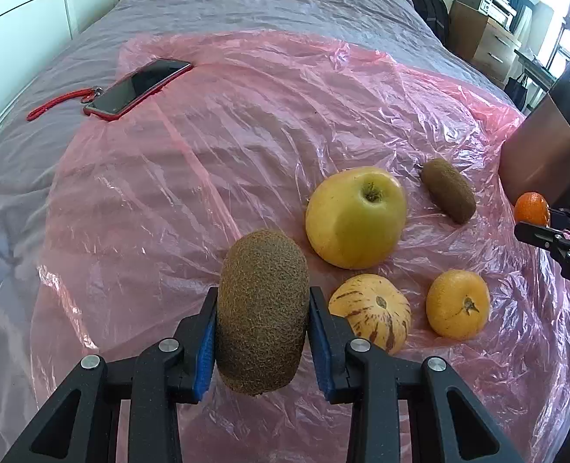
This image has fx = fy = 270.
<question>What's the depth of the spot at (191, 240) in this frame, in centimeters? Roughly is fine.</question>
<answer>Approximately 16 cm.</answer>
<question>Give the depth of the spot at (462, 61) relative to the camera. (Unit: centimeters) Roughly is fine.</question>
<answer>Approximately 66 cm.</answer>
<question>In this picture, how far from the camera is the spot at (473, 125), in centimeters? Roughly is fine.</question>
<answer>Approximately 31 cm.</answer>
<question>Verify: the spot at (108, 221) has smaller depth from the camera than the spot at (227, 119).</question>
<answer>Yes.</answer>
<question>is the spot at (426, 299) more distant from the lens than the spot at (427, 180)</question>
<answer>No.</answer>
